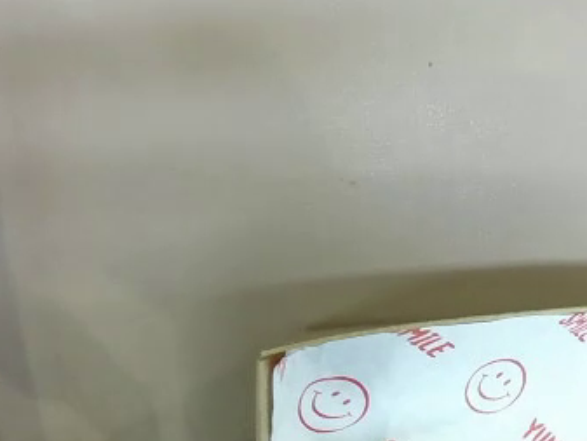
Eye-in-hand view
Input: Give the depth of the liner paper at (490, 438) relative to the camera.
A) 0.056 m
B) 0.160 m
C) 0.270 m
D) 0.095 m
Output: B
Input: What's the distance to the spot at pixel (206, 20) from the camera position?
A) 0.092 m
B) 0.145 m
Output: B
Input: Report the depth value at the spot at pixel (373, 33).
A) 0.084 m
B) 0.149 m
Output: B
